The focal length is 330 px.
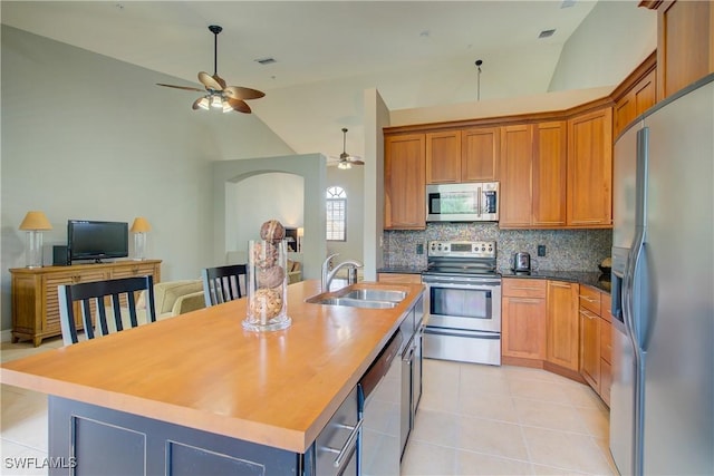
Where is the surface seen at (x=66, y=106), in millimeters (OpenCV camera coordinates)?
(-3878, -1757, 4469)

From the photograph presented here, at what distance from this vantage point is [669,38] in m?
1.73

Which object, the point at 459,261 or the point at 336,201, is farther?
the point at 336,201

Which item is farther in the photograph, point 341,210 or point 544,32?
point 341,210

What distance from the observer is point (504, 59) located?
16.8 ft

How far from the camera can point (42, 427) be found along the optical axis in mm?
2252

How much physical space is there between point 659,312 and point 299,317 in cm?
146

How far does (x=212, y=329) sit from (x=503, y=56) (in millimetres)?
5565

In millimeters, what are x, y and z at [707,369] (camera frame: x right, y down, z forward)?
(1127, 423, 1075)

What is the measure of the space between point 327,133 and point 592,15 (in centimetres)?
570

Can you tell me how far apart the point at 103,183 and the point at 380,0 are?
15.0 feet

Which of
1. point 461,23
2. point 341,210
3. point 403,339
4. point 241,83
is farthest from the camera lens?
point 341,210

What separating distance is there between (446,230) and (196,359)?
11.2 feet

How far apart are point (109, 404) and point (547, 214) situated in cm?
376

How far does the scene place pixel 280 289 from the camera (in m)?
1.36

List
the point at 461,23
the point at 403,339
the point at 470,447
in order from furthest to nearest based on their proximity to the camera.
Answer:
the point at 461,23, the point at 470,447, the point at 403,339

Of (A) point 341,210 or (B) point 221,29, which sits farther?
(A) point 341,210

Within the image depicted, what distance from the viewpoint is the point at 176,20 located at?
4.03 metres

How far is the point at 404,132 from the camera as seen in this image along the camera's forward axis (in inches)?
155

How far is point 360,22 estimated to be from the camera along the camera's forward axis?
4094mm

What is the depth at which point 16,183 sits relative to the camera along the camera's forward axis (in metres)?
4.00

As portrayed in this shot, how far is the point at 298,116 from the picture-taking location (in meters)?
7.80

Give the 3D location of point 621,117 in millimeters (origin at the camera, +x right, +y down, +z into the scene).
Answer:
(2270, -1032, 2869)
